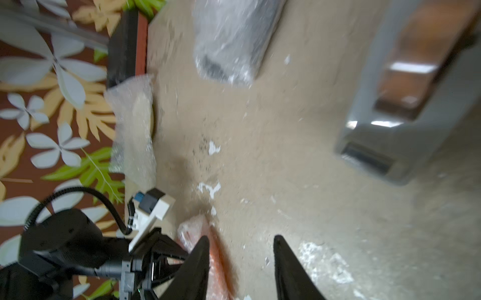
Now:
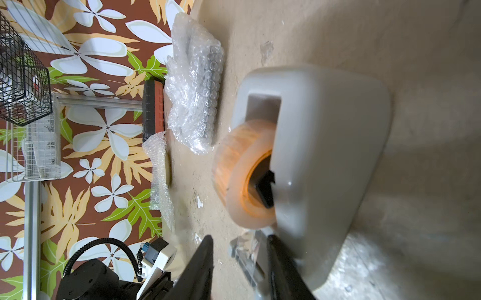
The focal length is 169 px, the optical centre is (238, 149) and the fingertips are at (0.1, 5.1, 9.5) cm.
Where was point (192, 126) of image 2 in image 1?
[240, 51]
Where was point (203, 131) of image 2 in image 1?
[257, 57]
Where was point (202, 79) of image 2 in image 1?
out of view
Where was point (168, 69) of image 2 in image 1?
out of view
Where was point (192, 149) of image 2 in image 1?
[231, 79]
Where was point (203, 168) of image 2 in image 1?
[228, 107]
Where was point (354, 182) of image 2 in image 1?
out of view
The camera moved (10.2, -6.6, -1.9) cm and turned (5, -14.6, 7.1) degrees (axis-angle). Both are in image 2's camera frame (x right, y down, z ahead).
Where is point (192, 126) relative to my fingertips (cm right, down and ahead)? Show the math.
In image 1: (240, 51)
Lens distortion: small
With the camera's turn undone = (240, 51) rotated by (-5, 14.6, -7.1) degrees = (272, 65)
Shift in x = 272 − 192 = 80 px
Pixels from centre = 272 − 238 = 34 px
Depth = (focal length × move right − pixels from centre × move ahead) / shift = (169 × 10.2 − 34 × (-1.9)) / 80 = (1723.8 − (-64.6)) / 80 = 1788.4 / 80 = 22.4 cm
Right of the camera ≈ -6.3 cm
Down from the camera ≈ -2.8 cm
Offset = (right, down, depth) − fingertips = (-6.3, -2.8, 22.4) − (0.1, 5.1, 9.5) = (-6.4, -7.9, 12.9) cm
Between the fingers? no
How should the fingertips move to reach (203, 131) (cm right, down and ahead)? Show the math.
In image 1: (257, 57)
Lens distortion: small
With the camera's turn undone = (257, 57) rotated by (-5, 14.6, -7.1) degrees = (290, 67)
Shift in x = 290 − 203 = 87 px
Pixels from centre = 290 − 238 = 52 px
Depth = (focal length × move right − pixels from centre × move ahead) / shift = (169 × 10.2 − 52 × (-1.9)) / 87 = (1723.8 − (-98.8)) / 87 = 1822.6 / 87 = 20.9 cm
Right of the camera ≈ -4.4 cm
Down from the camera ≈ -2.0 cm
Offset = (right, down, depth) − fingertips = (-4.4, -2.0, 20.9) − (0.1, 5.1, 9.5) = (-4.5, -7.1, 11.4) cm
Between the fingers? no
